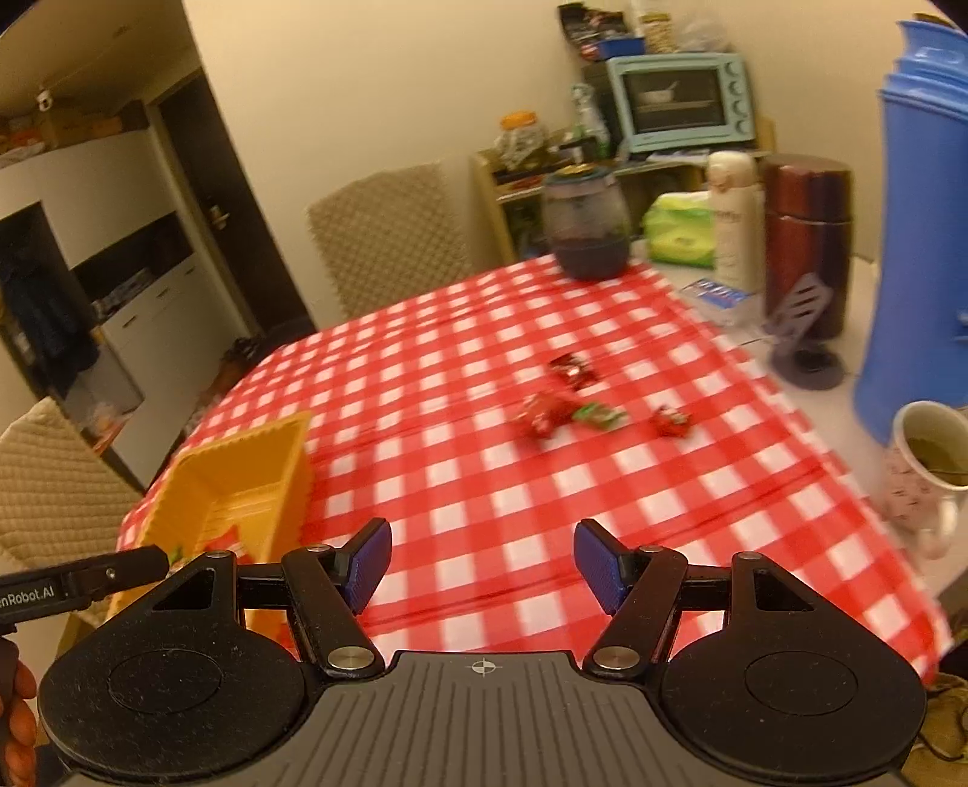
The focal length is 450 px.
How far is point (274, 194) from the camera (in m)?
1.313
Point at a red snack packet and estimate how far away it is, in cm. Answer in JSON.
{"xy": [546, 411], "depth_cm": 40.9}
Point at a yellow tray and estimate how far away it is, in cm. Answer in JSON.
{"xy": [250, 479], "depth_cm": 48.1}
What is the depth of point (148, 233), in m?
2.218
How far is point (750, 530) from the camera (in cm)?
28.0
